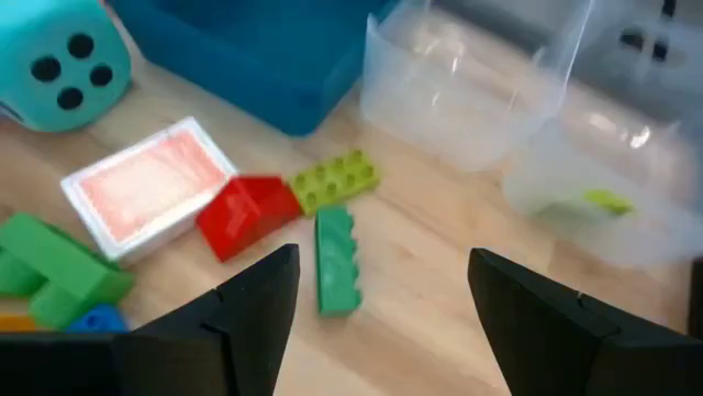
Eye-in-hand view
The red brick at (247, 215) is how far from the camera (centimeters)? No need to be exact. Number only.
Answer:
22
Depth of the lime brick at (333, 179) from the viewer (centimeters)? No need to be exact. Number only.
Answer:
26
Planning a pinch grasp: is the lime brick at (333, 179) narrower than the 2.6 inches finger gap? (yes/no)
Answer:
yes
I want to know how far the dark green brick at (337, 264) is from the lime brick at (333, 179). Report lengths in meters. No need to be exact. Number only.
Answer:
0.07
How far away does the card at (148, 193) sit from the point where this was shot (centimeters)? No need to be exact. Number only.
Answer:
23
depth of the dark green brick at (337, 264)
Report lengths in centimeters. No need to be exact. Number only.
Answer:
21
